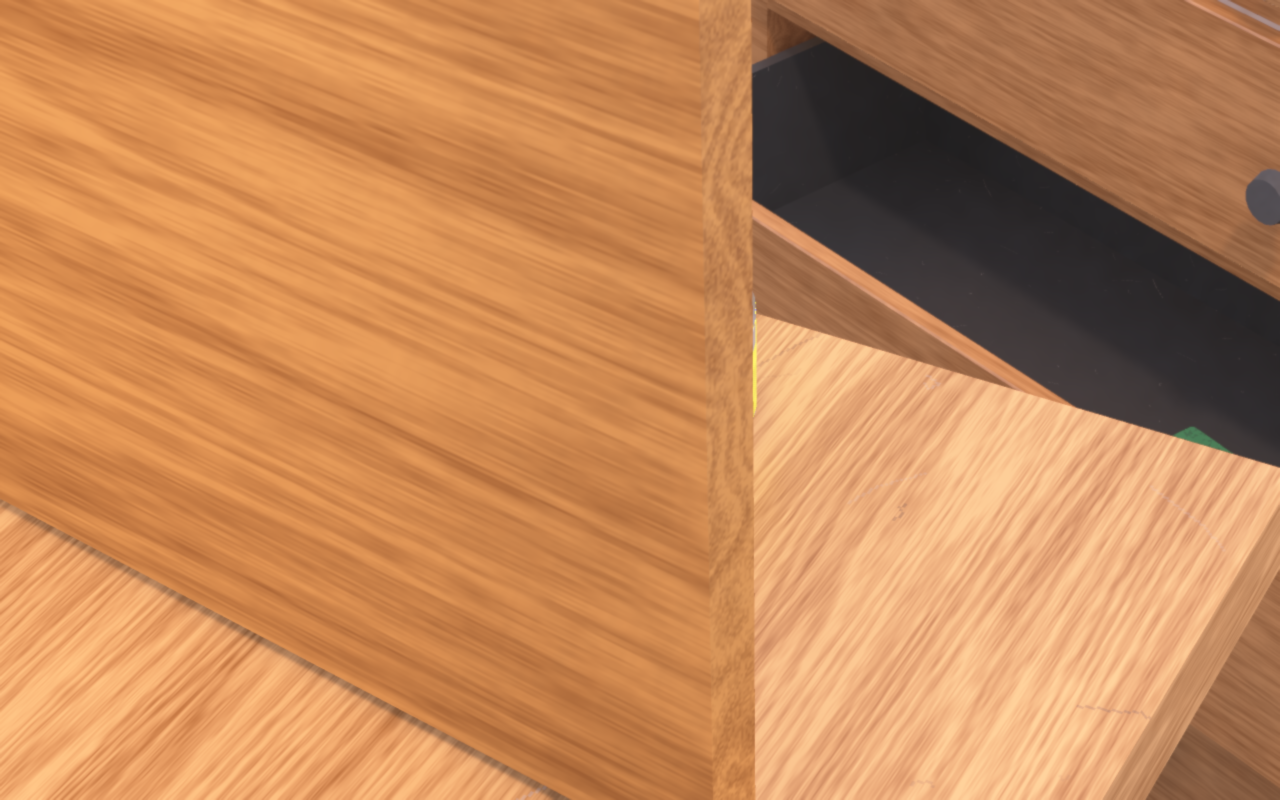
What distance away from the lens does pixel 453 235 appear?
1.669ft

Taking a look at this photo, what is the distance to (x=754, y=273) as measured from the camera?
1560mm

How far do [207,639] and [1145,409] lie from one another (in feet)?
3.467

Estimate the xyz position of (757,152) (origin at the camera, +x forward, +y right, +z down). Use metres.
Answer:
(1.748, 0.072, -0.152)

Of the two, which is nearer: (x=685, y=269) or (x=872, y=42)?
(x=685, y=269)

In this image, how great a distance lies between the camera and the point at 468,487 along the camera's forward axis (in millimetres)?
544

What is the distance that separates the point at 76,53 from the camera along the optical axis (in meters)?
0.552

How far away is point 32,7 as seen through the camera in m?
0.553

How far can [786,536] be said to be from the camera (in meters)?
0.646

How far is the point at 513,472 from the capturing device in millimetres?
533

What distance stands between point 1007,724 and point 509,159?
18.1 cm

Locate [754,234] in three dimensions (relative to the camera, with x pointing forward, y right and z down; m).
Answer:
(1.545, 0.062, -0.090)

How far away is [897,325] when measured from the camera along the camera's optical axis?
4.825 ft

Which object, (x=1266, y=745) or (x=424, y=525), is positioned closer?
(x=424, y=525)

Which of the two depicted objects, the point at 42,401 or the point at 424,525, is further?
the point at 42,401

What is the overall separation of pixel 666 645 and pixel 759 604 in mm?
99

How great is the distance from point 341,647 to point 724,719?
101 millimetres

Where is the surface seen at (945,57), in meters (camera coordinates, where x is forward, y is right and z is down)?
(1.581, 0.170, -0.190)

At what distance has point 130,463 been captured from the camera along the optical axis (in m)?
0.616

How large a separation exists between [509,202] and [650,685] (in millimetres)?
103

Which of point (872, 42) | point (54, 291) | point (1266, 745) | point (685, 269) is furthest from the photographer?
point (872, 42)

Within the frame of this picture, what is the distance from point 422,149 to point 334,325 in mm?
56

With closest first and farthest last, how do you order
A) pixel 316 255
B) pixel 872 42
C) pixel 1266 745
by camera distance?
pixel 316 255 < pixel 1266 745 < pixel 872 42
